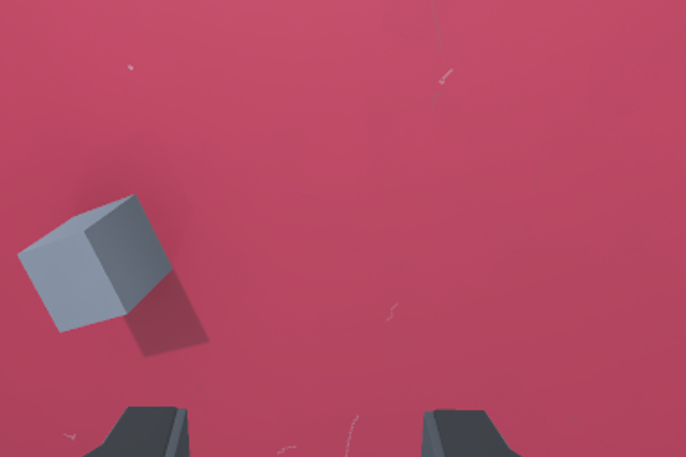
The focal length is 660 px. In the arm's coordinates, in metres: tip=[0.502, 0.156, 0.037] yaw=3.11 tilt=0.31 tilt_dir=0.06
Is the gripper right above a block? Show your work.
Block: at (96, 265)
Where the gripper would land: (380, 257)
Error right in the image ≈ -0.074 m
Error up in the image ≈ -0.001 m
Image right, in the arm's axes = (cos(yaw), sin(yaw)) = (cos(3.11), sin(3.11)) = (-1.000, 0.032)
Image up, in the arm's axes = (-sin(yaw), cos(yaw)) = (-0.032, -1.000)
Move = error right × image right + error up × image up = -0.074 × (-1.000, 0.032) + (-0.001) × (-0.032, -1.000) = (0.074, -0.001) m
Target = tip + move = (0.502, 0.156) + (0.074, -0.001) = (0.576, 0.155) m
Distance to move = √(0.074² + (-0.001)²) = 0.074 m
Lined up (within 0.02 m)? 0.074 ≥ 0.02, so no
